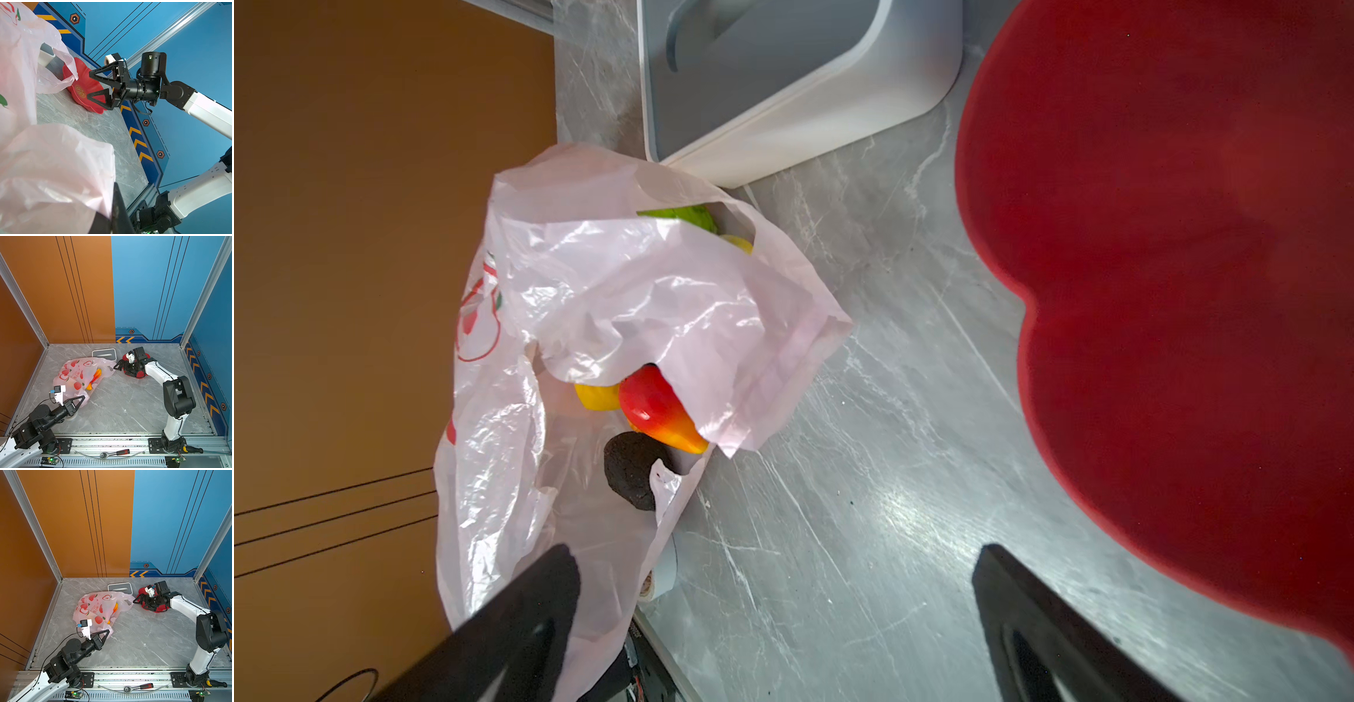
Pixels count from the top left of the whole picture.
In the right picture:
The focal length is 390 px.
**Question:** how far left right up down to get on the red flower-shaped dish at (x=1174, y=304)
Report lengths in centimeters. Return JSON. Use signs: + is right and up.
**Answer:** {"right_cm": 11.5, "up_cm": 4.5}

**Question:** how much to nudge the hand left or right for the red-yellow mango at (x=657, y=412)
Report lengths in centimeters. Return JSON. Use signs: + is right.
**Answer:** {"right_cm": -8.7}

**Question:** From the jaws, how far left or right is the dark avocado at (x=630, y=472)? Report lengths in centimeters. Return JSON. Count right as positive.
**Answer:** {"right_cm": -13.3}

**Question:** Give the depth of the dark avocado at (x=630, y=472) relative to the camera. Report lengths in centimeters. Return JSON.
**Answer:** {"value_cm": 35.5}

